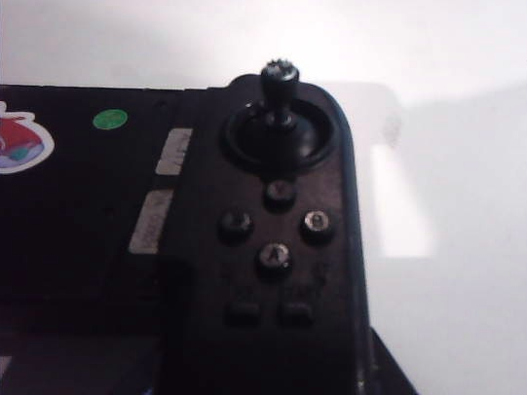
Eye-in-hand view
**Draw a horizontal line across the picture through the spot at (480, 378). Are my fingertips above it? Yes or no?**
yes

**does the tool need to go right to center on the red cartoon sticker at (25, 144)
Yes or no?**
no

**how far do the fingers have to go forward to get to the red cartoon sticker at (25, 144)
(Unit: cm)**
4.1

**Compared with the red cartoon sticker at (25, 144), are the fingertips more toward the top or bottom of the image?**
bottom

